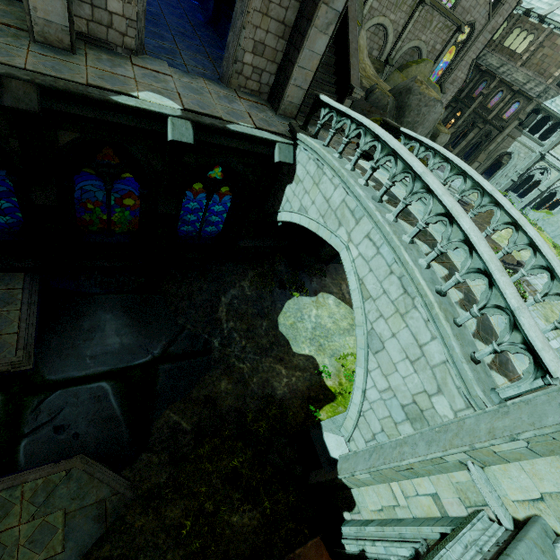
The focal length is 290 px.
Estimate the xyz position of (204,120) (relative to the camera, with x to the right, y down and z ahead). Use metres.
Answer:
(-2.03, -4.27, 7.72)

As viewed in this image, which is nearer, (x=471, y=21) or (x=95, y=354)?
(x=95, y=354)

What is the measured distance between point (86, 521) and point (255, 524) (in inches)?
161

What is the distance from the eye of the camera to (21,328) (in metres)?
8.44

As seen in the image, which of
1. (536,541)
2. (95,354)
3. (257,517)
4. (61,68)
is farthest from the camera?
(95,354)

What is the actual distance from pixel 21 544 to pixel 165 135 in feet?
32.6

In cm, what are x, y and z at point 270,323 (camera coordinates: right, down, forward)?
(-40, 188, 1230)

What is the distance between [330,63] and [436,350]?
38.0 ft

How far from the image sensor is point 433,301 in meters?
5.64

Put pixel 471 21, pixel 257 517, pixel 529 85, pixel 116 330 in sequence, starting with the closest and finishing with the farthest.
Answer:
pixel 257 517, pixel 116 330, pixel 471 21, pixel 529 85

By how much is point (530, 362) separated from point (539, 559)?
2.58 m

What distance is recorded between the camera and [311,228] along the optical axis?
29.3 ft

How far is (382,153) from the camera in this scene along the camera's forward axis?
690 centimetres

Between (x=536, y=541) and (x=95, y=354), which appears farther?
(x=95, y=354)

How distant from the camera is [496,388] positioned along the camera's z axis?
5.28m

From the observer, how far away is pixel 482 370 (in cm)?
535

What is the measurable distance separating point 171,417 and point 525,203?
142ft

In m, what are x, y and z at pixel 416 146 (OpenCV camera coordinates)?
(4.47, -4.34, 9.41)

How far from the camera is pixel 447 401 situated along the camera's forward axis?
5.64 meters

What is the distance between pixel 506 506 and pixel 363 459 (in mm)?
2877

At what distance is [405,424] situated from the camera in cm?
645

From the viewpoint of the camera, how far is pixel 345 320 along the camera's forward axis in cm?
1382

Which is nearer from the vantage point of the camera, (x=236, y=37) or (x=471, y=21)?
(x=236, y=37)
